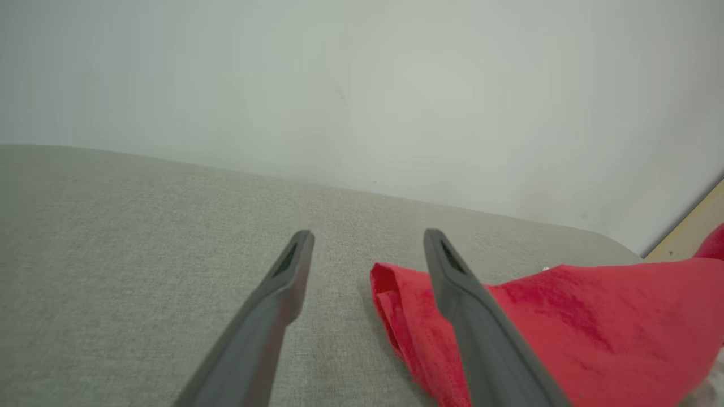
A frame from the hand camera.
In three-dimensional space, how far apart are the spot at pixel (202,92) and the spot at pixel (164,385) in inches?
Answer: 18.8 inches.
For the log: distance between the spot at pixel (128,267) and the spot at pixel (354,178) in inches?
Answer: 19.5 inches.
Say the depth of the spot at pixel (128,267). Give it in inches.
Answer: 6.6 inches.
